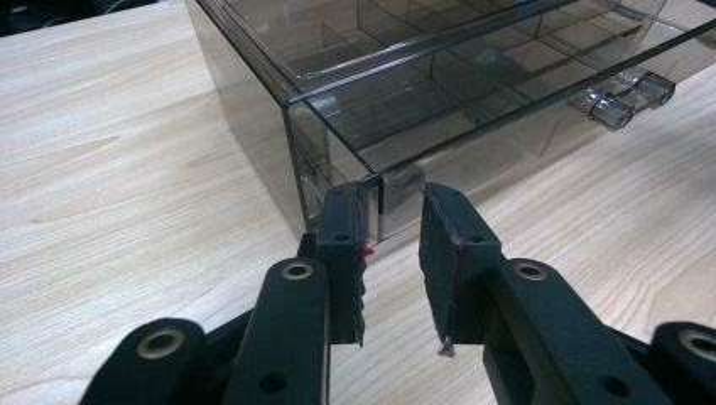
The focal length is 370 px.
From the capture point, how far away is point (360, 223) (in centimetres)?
8.7

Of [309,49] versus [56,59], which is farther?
[56,59]

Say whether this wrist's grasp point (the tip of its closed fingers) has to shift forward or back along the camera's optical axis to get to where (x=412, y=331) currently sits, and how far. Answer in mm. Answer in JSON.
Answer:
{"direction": "forward", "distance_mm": 60}

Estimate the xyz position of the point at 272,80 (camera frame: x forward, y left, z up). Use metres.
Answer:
(0.110, 0.026, 0.037)

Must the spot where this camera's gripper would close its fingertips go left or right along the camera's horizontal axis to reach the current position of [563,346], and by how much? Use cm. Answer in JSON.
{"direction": "right", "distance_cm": 2.1}

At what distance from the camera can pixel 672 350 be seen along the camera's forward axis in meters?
0.055

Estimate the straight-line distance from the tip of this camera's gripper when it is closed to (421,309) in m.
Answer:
0.084

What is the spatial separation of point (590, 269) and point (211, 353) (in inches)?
7.86

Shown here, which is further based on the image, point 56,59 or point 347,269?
point 56,59

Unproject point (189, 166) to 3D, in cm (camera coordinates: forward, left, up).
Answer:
(23.8, 11.0, 2.4)

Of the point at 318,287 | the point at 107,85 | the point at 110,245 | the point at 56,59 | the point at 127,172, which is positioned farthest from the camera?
the point at 56,59

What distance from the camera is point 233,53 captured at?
13.5 centimetres

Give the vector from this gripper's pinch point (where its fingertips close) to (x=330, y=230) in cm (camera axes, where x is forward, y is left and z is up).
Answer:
(-3.5, 1.6, 0.2)

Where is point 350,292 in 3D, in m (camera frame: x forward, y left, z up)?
(0.077, 0.002, -0.019)

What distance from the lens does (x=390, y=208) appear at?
10.6cm

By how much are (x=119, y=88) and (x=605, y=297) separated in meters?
0.359

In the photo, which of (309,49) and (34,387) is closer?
(34,387)

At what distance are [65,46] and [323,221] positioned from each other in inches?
14.92

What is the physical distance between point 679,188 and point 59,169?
39.7 centimetres

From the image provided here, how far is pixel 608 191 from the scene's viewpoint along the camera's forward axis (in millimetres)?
227

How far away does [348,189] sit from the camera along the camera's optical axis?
96 millimetres

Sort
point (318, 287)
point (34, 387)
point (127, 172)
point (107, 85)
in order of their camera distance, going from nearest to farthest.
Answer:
point (318, 287) < point (34, 387) < point (127, 172) < point (107, 85)

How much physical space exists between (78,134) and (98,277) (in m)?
0.126

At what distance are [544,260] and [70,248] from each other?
0.260 metres

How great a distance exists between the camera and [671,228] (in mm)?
211

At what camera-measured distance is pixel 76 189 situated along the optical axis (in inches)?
8.90

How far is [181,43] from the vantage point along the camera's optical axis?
0.330 metres
